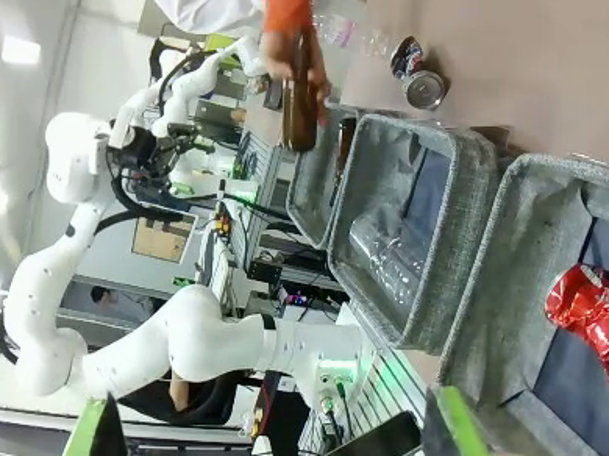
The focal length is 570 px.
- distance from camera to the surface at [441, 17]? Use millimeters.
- ~797 millimeters
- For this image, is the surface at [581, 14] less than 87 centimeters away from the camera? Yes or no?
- Yes
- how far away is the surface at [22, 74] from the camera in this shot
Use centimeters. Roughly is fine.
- ~422 centimeters
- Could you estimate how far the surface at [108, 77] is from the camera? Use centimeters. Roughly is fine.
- ~539 centimeters
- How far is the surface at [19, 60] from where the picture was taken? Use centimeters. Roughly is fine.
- ~410 centimeters
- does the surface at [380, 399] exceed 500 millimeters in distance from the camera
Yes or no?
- Yes
